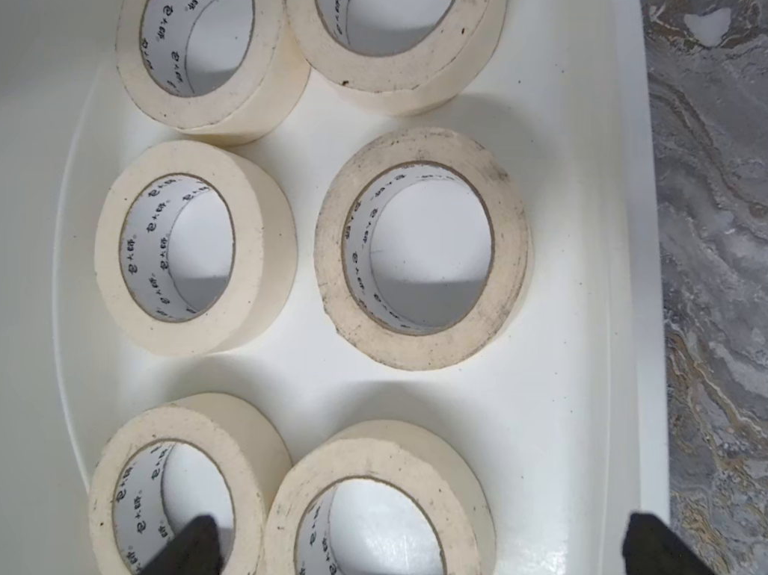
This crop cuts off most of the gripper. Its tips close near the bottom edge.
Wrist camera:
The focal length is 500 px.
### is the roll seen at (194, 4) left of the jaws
yes

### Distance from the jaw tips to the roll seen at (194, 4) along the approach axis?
30.6 cm

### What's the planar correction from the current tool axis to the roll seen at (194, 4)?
left 15.8 cm / up 8.1 cm

